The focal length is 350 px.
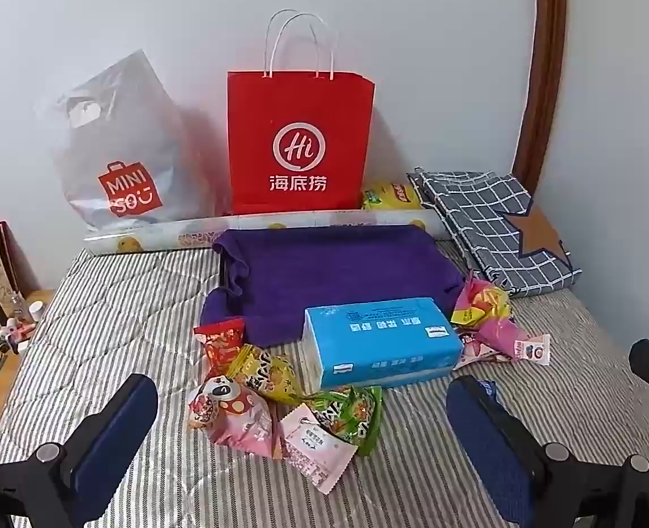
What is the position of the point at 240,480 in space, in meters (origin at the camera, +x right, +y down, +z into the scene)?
(-0.071, 0.188, 0.254)

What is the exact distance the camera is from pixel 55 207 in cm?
58.6

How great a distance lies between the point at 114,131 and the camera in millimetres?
407

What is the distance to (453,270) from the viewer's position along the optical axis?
1.612 feet

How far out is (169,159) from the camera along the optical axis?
475 mm

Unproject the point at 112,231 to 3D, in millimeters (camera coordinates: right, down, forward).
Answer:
(-351, -58, 501)

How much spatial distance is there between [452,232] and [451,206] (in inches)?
1.80

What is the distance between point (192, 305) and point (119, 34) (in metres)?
0.510

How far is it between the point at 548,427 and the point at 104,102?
2.290ft

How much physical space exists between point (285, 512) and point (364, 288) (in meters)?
0.322

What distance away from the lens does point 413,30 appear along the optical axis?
1.830ft

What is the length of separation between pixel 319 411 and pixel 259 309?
7.08 inches

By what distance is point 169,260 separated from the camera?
0.522 metres

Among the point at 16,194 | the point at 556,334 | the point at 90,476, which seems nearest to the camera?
the point at 90,476

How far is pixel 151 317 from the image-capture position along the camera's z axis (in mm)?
411

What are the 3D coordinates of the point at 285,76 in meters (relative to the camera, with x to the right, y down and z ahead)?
(-0.056, -0.289, 0.477)

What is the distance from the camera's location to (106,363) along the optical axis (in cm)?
33.8

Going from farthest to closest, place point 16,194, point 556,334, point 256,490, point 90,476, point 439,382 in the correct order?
point 16,194 → point 556,334 → point 439,382 → point 256,490 → point 90,476

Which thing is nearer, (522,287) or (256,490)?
(256,490)

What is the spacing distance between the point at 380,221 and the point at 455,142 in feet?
1.034

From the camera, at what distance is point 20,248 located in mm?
603

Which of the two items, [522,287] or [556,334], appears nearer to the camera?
[556,334]

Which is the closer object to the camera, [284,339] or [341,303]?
[284,339]
